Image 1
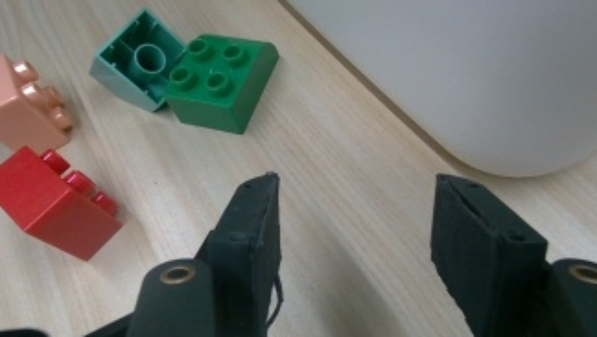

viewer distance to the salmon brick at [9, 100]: 16 cm.
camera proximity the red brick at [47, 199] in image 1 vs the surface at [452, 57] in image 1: The surface at [452, 57] in image 1.
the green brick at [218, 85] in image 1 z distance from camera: 17 cm.
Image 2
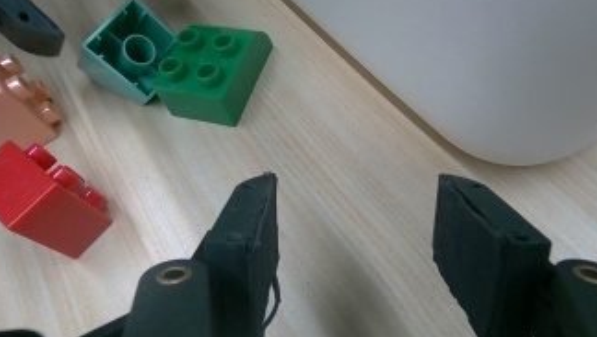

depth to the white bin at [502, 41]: 9 cm.
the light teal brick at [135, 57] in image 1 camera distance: 18 cm.
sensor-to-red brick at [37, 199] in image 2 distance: 13 cm.
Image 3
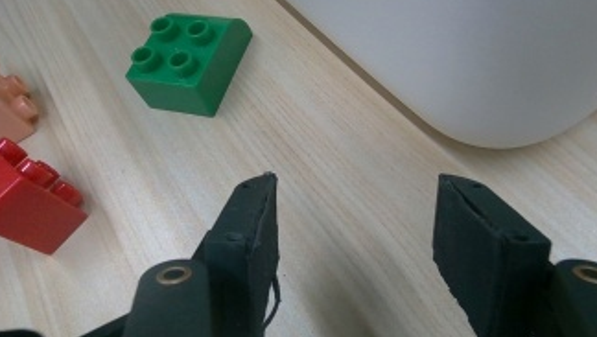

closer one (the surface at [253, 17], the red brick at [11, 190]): The red brick at [11, 190].
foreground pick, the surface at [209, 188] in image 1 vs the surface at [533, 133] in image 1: The surface at [533, 133] in image 1.
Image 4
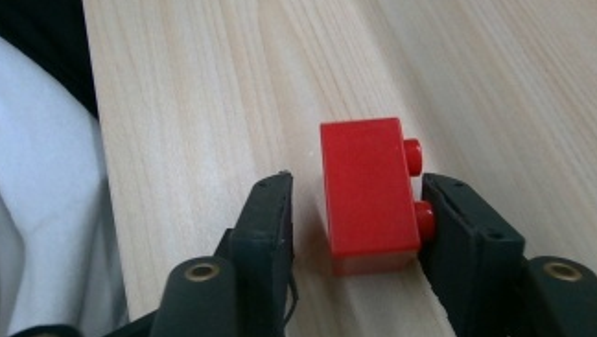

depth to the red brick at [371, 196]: 8 cm.
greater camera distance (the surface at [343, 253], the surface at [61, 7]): The surface at [61, 7].
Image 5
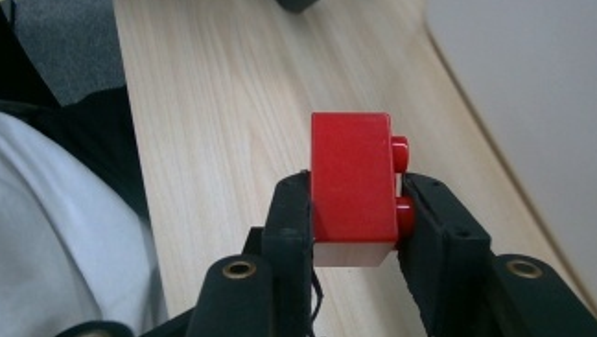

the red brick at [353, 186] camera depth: 9 cm.
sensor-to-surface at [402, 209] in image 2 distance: 14 cm.
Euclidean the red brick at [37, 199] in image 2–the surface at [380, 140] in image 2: 12 cm.
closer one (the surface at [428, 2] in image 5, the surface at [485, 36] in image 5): The surface at [485, 36] in image 5.
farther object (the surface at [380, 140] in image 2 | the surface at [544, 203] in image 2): The surface at [380, 140] in image 2.
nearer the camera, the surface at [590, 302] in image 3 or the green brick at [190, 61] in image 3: The surface at [590, 302] in image 3.
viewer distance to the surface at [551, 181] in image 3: 13 cm.
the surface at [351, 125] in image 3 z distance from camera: 15 cm.
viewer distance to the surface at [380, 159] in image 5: 9 cm.
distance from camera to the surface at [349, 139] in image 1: 17 cm.
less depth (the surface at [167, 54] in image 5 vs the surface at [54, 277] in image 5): The surface at [54, 277] in image 5.
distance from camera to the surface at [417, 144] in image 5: 23 cm.
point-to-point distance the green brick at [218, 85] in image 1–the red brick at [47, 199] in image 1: 7 cm.
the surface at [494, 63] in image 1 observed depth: 10 cm.
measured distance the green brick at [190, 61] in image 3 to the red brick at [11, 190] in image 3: 7 cm.
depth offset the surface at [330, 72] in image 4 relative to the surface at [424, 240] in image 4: 6 cm.
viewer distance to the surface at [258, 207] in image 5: 22 cm.
